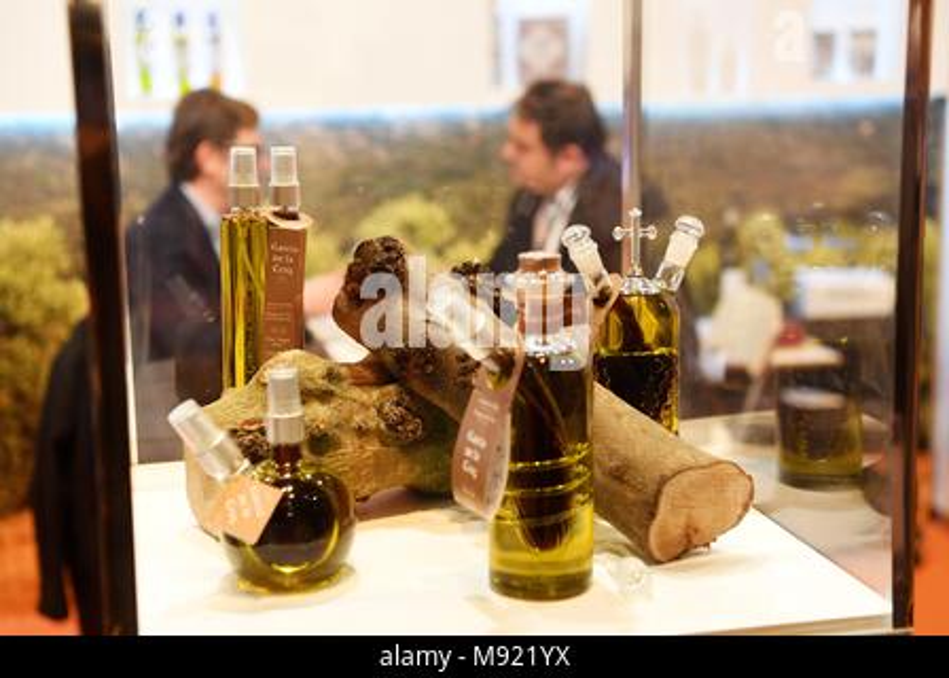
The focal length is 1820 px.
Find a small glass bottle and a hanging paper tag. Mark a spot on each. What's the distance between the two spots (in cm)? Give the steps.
Small glass bottle: at (545, 452), depth ≈ 111.3 cm
Hanging paper tag: at (486, 443), depth ≈ 108.2 cm
Gap across the image ≈ 3.7 cm
Depth gap = 111.3 − 108.2 = 3.1 cm
Distance = √(gap across the image² + depth gap²) = √(3.7² + 3.1²) = 4.8 cm
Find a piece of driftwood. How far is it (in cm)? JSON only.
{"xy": [621, 437], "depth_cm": 119.9}
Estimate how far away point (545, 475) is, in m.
1.11
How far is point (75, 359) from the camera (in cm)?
97.8
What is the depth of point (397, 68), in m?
1.59
